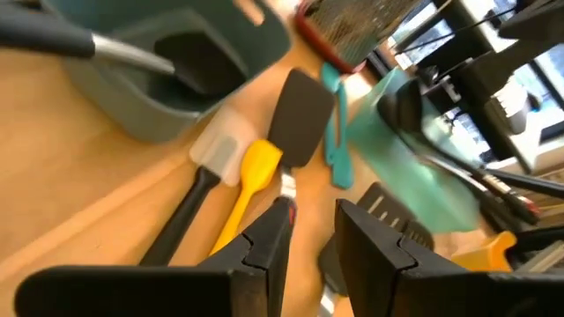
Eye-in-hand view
**Pick the nearer of pixel (x=363, y=58) and pixel (x=150, y=209).**
Pixel (x=150, y=209).

**What is the direct line distance between pixel (x=259, y=224) and pixel (x=51, y=107)? A rough figure will do.**
About 24 cm.

**camera to pixel (x=259, y=224) longer than camera to pixel (x=80, y=45)?**
No.

**Of the two, pixel (x=51, y=107) and pixel (x=344, y=257), which one is farther back?**
Pixel (x=51, y=107).

**Depth reading at pixel (x=529, y=250)? A rough figure will do.**
About 60 cm.

**how far between pixel (x=529, y=250) and pixel (x=80, y=45)
A rough figure will do.**
About 82 cm.

**How far is it from pixel (x=150, y=209) over to pixel (x=344, y=257)? A rough figure will do.**
About 20 cm.

